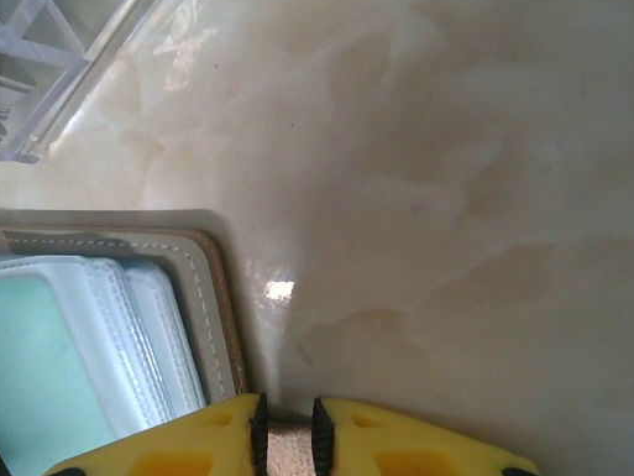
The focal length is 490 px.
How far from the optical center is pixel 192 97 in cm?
7.7

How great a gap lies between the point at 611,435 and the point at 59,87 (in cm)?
10.7

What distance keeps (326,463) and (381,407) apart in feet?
0.04

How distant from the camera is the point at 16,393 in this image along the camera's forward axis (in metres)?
0.12

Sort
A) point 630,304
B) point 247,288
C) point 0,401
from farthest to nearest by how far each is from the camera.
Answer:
point 0,401 > point 247,288 > point 630,304

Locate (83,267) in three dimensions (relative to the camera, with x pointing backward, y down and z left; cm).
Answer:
(-9.0, 0.6, 4.4)

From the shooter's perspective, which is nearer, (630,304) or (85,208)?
(630,304)

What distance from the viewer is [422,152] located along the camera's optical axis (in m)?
0.07

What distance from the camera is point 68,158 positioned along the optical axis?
3.72 inches

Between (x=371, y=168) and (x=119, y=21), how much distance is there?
0.05 m

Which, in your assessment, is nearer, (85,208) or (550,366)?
(550,366)

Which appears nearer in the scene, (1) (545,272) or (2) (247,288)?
(1) (545,272)

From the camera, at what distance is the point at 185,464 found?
2.75 inches

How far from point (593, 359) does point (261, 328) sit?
53 millimetres

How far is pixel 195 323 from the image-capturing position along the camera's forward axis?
89mm

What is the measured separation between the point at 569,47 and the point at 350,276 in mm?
42

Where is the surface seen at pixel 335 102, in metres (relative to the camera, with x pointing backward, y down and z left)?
(-0.067, -0.019, -0.003)

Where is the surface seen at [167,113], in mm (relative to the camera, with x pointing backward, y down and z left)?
(-80, -21, 25)

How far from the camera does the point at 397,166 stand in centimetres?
6.8

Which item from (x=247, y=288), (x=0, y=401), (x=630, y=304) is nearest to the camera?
(x=630, y=304)

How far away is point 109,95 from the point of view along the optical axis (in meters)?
0.08

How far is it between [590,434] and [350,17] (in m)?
0.07

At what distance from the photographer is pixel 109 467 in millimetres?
63
